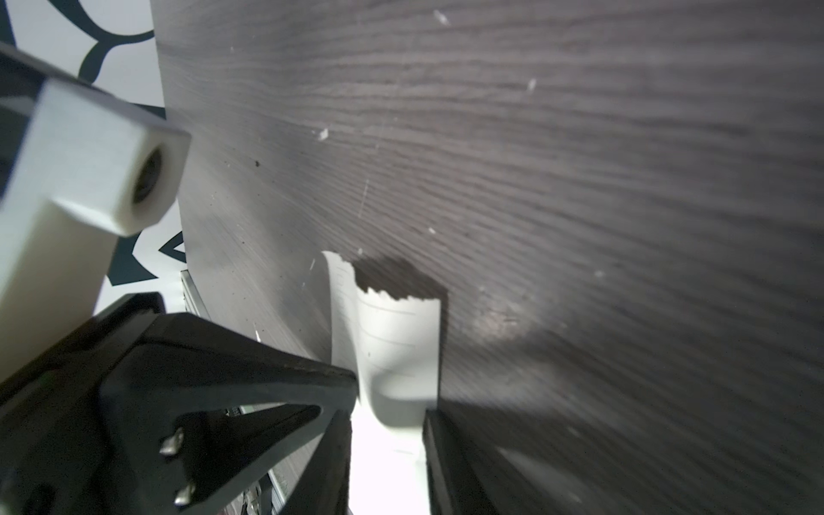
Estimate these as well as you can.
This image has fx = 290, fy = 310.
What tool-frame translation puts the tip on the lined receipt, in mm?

5 millimetres to the left; 20 millimetres up; 19 millimetres forward

